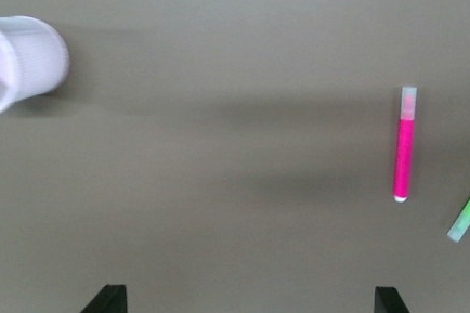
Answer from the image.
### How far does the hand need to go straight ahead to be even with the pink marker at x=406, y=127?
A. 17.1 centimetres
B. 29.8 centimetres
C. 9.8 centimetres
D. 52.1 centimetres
B.

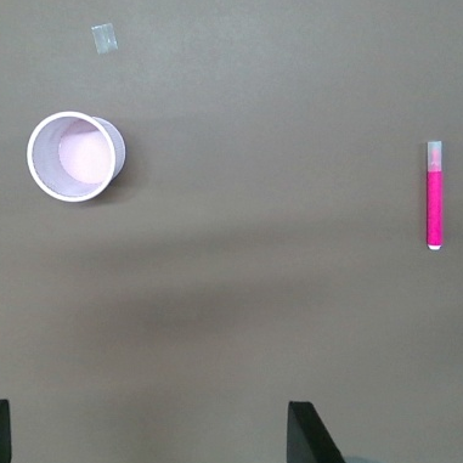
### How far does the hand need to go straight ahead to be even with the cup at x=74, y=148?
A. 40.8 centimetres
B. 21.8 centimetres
A.

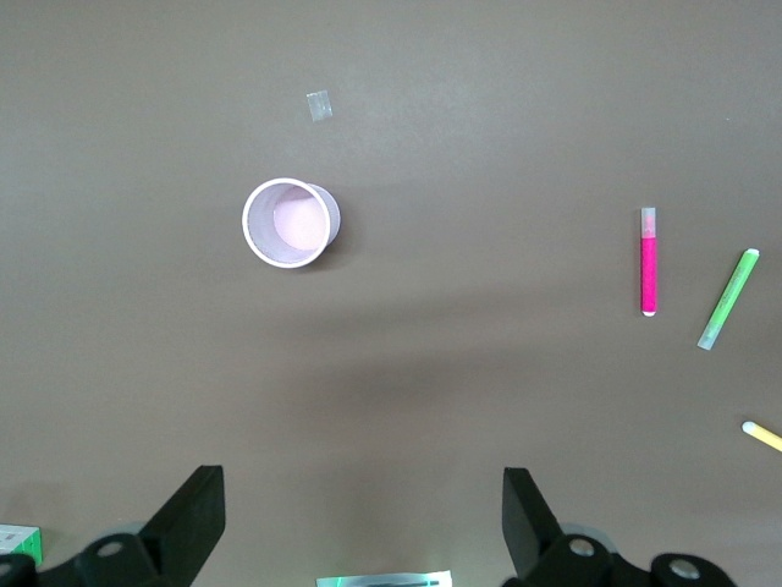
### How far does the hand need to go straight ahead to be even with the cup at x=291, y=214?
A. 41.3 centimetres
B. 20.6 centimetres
A.

